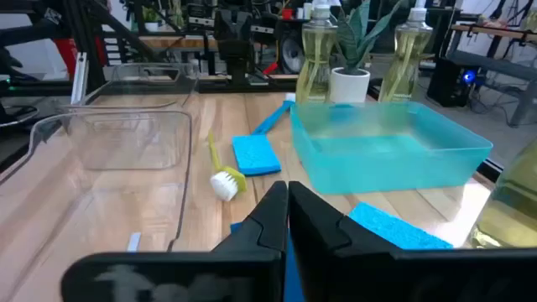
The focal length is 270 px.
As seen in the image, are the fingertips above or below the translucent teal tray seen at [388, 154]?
below
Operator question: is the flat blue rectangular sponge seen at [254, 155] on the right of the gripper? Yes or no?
no
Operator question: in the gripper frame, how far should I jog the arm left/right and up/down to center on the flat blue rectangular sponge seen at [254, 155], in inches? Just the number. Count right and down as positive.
[-1.2, 4.1]
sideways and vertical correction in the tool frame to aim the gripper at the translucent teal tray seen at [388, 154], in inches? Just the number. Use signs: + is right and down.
[5.6, 2.9]
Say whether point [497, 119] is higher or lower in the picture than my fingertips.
higher
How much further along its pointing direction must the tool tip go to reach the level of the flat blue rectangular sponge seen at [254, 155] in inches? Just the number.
11.9
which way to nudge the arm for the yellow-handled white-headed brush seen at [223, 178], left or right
left
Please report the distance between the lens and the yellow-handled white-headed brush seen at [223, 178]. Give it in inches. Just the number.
13.6
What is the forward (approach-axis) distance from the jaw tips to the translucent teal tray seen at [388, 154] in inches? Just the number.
8.8
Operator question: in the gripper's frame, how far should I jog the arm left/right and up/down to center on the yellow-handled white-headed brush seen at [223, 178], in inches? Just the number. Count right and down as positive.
[-2.6, 4.0]
